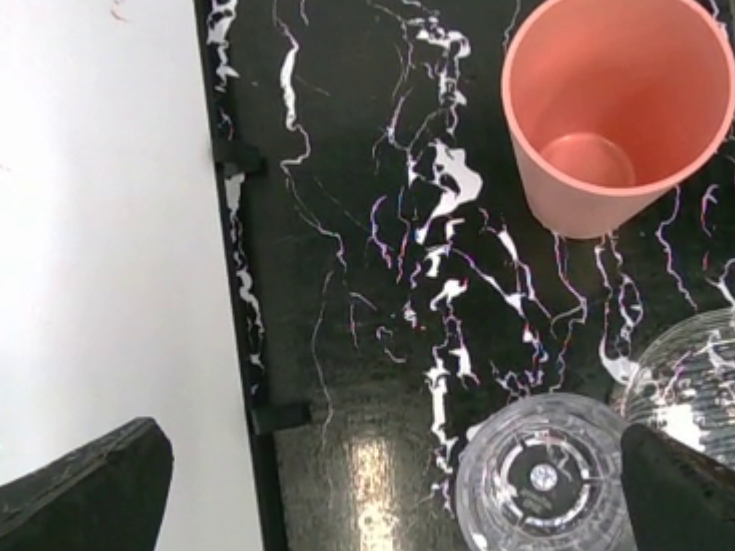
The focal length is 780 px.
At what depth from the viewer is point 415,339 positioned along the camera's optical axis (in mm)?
418

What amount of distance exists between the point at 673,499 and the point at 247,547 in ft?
0.98

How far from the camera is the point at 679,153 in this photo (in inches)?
13.00

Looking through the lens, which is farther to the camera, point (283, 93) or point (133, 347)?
point (283, 93)

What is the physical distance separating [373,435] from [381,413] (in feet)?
0.04

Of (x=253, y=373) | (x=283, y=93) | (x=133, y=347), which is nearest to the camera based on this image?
(x=133, y=347)

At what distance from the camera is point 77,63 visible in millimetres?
379

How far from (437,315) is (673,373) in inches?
4.98

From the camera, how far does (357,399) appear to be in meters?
0.42

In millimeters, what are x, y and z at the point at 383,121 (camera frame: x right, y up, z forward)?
(9, 86, 444)

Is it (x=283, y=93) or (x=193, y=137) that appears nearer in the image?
(x=193, y=137)

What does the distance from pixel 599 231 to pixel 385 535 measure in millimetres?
192

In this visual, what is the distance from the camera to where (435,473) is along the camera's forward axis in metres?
0.40

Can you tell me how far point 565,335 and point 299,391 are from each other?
5.73 inches

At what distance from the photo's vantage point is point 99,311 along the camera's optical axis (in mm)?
354

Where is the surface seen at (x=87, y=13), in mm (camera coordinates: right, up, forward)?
(-134, 126, 391)

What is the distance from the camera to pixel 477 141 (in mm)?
433

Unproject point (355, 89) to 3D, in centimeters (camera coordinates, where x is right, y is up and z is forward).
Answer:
(-0.6, 10.4, 45.0)

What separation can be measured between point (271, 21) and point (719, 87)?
26.6 centimetres

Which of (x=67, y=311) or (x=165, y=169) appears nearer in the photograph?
(x=67, y=311)

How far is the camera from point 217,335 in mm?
400

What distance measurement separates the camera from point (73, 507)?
0.10 meters

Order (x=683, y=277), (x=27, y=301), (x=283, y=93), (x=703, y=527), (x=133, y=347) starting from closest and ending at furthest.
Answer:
(x=703, y=527)
(x=27, y=301)
(x=133, y=347)
(x=683, y=277)
(x=283, y=93)
